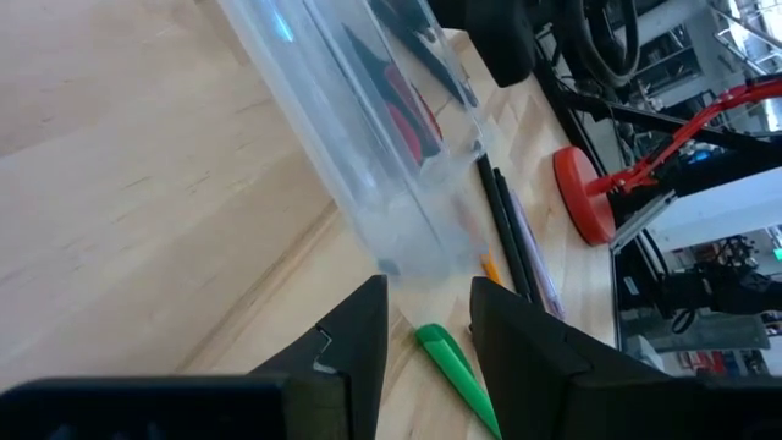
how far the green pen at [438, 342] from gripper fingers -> 116 mm
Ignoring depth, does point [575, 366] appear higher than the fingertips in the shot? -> no
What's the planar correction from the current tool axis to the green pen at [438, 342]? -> right 13 mm and down 79 mm
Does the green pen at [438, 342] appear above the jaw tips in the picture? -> no
